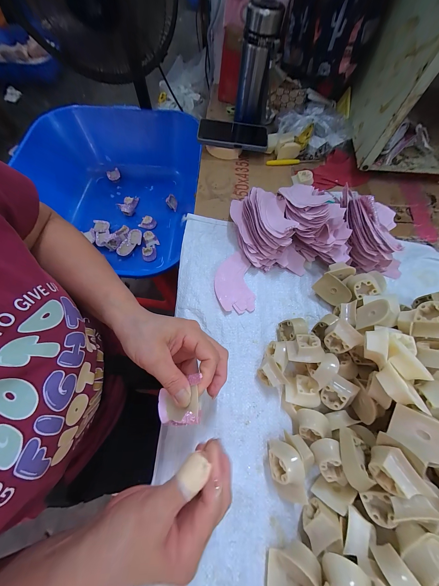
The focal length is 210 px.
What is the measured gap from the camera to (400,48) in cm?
34.9

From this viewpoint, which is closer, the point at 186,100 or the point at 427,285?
the point at 427,285

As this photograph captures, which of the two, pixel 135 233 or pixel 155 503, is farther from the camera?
pixel 135 233

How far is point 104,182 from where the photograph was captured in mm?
756

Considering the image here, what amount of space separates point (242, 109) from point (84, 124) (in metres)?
0.555

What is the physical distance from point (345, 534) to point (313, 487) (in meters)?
0.048

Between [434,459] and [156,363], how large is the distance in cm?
27.9

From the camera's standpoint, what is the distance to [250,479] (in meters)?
0.277

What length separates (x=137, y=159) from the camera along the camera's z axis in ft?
2.530

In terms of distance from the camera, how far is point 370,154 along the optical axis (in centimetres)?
41.2

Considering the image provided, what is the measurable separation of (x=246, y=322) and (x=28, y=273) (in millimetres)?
285

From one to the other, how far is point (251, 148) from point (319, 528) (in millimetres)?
645

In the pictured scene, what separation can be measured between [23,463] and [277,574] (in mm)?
295

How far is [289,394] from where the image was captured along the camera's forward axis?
0.291m

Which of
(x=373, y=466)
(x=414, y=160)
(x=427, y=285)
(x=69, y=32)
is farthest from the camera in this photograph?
(x=69, y=32)

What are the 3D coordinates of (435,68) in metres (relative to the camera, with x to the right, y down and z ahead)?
(0.306, -0.317, 0.294)

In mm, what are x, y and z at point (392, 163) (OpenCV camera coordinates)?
(358, -268, 429)

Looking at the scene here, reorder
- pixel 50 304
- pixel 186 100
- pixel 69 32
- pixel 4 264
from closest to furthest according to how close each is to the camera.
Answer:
pixel 4 264
pixel 50 304
pixel 69 32
pixel 186 100

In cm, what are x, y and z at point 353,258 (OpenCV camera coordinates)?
(23.9, -6.1, 36.8)

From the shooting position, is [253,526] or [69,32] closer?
[253,526]

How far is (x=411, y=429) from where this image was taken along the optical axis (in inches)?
8.22

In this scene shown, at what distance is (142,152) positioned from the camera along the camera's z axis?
30.07 inches

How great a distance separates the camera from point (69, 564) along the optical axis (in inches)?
5.97
